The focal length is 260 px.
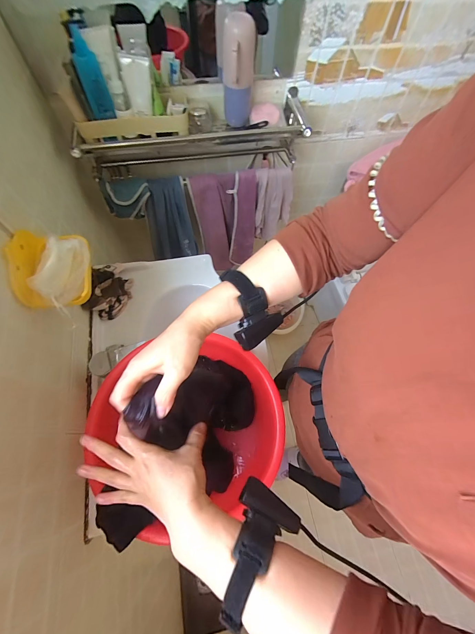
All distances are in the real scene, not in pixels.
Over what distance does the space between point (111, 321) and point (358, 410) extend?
592 mm

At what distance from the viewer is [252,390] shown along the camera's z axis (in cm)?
54.4

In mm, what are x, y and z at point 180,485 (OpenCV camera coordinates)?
(-64, 188, 290)

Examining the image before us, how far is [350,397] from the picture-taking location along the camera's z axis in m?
0.290

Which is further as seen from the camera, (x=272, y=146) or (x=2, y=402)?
(x=272, y=146)

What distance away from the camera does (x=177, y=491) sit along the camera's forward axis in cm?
28.9

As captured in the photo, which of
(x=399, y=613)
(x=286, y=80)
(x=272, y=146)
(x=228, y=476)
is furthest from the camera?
(x=272, y=146)

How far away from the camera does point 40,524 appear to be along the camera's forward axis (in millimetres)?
374

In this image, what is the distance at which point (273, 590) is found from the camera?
0.230 m

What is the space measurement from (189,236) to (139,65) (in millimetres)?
430

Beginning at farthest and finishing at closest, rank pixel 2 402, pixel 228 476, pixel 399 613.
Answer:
pixel 228 476
pixel 2 402
pixel 399 613

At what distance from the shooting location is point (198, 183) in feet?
2.428

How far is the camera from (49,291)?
16.26 inches

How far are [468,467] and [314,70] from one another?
85.6 cm

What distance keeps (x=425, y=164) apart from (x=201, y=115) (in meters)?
0.615

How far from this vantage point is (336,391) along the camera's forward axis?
12.68 inches

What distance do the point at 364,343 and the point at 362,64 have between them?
782 mm

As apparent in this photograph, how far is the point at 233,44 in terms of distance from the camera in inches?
20.23

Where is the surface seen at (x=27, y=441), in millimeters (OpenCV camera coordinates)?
(-304, 181, 377)

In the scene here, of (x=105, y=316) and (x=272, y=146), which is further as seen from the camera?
(x=272, y=146)

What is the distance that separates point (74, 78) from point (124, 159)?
169 millimetres

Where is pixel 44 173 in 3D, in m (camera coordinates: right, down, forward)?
(-0.418, -0.311, 0.565)
